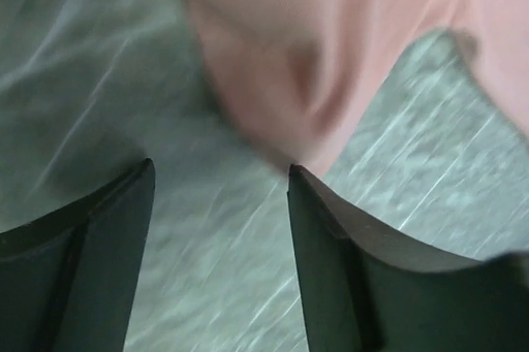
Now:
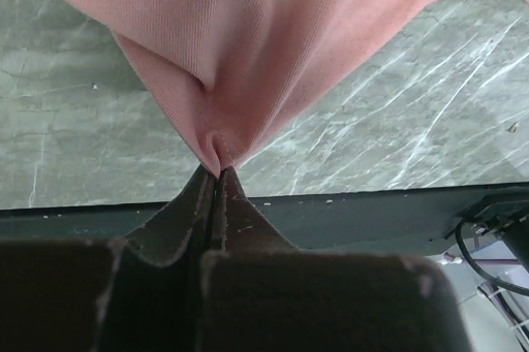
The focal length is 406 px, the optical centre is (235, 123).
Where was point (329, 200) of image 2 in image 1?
out of view
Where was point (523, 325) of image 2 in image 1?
out of view
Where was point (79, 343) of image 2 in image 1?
on the gripper
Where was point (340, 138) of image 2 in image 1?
[253, 347]
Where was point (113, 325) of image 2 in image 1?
on the gripper
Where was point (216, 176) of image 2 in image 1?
on the gripper
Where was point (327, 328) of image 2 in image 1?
on the gripper
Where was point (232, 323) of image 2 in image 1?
on the gripper
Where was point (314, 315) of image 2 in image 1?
on the gripper
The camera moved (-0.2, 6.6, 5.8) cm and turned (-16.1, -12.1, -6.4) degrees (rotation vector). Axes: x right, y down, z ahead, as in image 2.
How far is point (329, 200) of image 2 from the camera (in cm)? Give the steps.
Match in image 1: out of view, so can't triangulate
Depth by eye ≈ 29.2 cm
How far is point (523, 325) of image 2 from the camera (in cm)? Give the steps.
Match in image 1: out of view, so can't triangulate
Depth by eye ≈ 66.1 cm
